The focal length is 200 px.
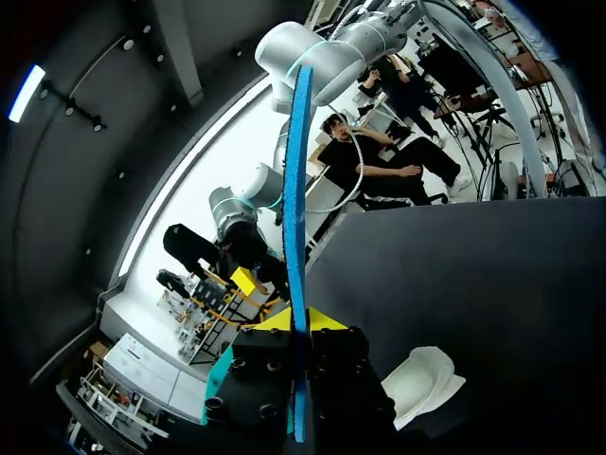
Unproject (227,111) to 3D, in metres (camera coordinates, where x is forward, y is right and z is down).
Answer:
(2.597, -1.163, -1.909)

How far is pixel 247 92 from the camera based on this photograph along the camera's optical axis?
8.704 feet

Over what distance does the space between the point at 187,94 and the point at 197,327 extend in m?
3.484

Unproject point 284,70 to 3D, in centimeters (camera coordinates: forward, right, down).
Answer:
(26.5, -2.9, -28.1)

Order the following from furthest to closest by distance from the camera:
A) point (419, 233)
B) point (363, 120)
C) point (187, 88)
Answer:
1. point (363, 120)
2. point (187, 88)
3. point (419, 233)

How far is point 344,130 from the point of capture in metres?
1.487

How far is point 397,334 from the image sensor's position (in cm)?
33.3

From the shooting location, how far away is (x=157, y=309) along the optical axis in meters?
2.713

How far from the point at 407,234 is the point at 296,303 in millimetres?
510

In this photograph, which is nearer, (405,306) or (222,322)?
(405,306)

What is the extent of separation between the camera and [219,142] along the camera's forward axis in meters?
2.940

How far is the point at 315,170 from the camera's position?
312.7cm

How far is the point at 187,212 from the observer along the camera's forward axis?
285.3 cm

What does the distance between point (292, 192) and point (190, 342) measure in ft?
11.685

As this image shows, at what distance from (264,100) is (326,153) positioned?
7.728 ft

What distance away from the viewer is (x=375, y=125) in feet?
11.610

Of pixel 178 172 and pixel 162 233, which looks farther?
pixel 162 233

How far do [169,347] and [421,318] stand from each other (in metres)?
3.647

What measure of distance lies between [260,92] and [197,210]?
8.005 ft

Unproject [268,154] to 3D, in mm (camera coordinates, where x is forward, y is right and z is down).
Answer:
(3112, -543, -1276)

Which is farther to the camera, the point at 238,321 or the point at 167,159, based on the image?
the point at 238,321

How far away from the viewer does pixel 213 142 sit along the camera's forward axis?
2.918m

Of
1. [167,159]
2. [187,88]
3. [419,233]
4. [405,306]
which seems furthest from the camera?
[167,159]
